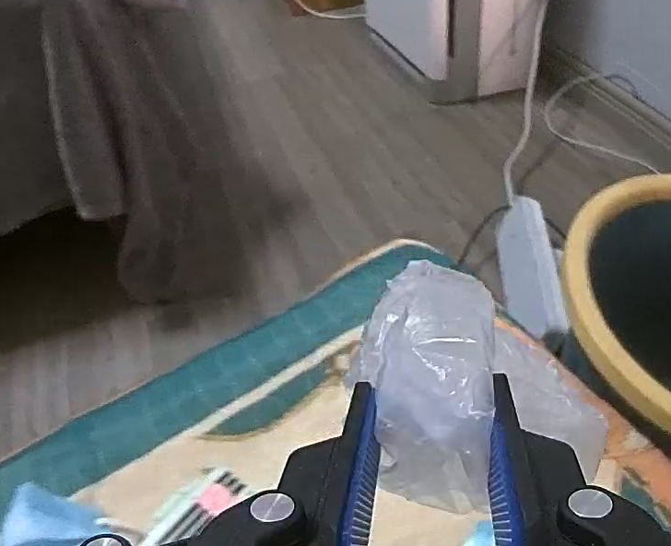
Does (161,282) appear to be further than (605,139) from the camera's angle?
No

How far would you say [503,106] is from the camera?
3.249 feet

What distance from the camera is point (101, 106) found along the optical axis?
585 millimetres

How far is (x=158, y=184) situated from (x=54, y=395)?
0.302 meters

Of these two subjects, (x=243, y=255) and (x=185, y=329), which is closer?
(x=185, y=329)

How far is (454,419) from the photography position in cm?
11.4

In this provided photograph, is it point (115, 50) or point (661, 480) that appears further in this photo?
point (115, 50)

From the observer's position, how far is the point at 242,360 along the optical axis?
341mm

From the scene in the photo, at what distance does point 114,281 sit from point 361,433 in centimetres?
73.6

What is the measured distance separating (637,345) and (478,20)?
67.5cm

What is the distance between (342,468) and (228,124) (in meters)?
1.019

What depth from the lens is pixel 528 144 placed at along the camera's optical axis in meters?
0.896

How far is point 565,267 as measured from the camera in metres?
0.330

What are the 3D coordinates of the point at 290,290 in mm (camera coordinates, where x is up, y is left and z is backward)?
(-23, 57, -716)

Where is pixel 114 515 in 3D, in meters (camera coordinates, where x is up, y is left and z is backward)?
(-0.134, 0.129, -0.283)

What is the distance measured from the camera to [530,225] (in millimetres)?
650

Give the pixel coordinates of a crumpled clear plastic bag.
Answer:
[434,351]

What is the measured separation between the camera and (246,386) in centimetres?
33.0

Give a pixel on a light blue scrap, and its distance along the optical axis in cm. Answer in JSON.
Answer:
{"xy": [47, 527], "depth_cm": 24.6}
